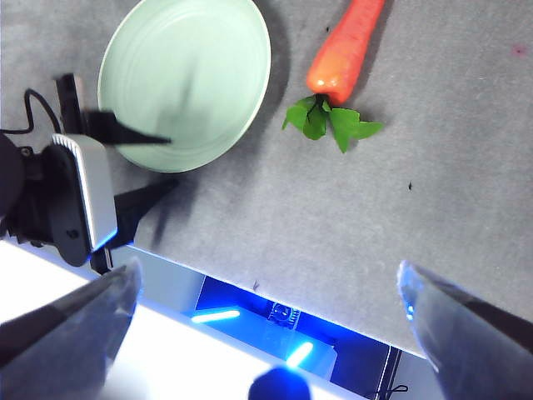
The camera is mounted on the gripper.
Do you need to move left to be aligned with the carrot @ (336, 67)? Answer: No
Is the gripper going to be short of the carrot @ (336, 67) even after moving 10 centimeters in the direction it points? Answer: Yes
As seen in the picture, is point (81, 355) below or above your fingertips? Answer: Below
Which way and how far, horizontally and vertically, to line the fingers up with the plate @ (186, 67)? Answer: 9.2 centimeters left and 5.8 centimeters up
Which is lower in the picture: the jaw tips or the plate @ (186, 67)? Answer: The jaw tips
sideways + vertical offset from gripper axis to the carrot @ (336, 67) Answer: 5.2 centimeters right and 6.2 centimeters up
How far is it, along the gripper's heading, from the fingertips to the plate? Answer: 31.0 centimeters
